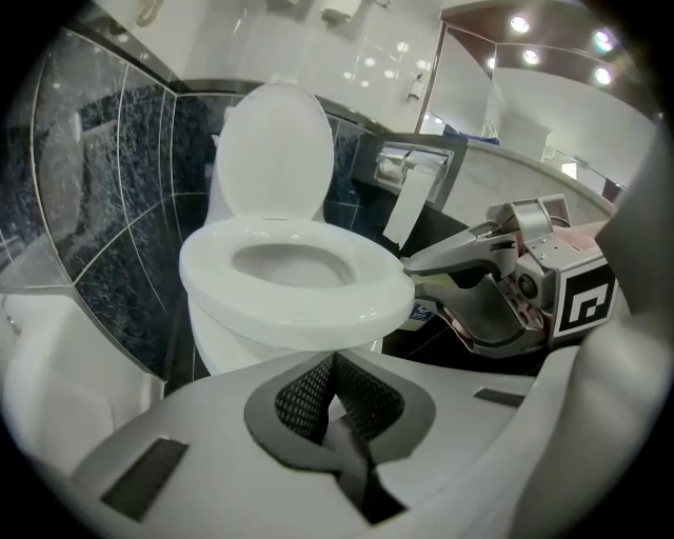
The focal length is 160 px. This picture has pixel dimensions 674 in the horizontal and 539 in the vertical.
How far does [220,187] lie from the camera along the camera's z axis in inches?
14.03

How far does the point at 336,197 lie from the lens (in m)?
0.808

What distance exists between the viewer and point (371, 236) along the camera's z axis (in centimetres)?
108.9

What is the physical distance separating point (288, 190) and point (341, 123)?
473 millimetres

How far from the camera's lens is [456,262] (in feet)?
0.406

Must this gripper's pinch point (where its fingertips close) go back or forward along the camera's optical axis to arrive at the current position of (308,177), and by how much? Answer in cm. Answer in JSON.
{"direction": "forward", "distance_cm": 35.0}

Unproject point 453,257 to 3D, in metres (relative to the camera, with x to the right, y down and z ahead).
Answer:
(0.107, -0.010, 0.125)

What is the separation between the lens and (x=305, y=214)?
50.2cm

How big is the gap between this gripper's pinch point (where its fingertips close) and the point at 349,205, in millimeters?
867

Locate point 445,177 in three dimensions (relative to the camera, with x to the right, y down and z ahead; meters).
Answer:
(0.320, -0.263, 0.368)

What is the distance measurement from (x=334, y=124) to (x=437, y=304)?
812 millimetres

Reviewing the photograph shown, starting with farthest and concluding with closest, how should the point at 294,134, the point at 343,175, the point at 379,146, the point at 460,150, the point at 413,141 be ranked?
1. the point at 343,175
2. the point at 379,146
3. the point at 413,141
4. the point at 294,134
5. the point at 460,150

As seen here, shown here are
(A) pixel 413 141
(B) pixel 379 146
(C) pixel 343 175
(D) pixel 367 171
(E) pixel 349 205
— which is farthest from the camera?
(E) pixel 349 205

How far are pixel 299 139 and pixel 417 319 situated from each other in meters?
0.852

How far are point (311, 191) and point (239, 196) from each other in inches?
8.59

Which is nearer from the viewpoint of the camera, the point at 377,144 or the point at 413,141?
the point at 413,141

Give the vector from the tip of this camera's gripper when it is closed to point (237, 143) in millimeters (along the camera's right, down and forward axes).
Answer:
(-273, -393, 217)

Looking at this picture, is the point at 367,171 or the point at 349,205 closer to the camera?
the point at 367,171

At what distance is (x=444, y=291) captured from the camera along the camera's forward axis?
14.5 centimetres

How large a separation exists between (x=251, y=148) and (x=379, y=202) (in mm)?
785

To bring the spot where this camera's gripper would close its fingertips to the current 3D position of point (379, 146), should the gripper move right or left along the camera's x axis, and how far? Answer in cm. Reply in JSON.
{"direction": "right", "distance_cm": 17.8}

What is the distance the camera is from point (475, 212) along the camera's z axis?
0.318 m

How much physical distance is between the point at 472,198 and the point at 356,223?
2.284ft

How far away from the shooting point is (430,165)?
0.399 metres

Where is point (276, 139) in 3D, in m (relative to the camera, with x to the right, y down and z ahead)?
(-0.169, -0.374, 0.372)

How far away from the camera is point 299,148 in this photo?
1.353 ft

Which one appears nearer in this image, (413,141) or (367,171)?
(413,141)
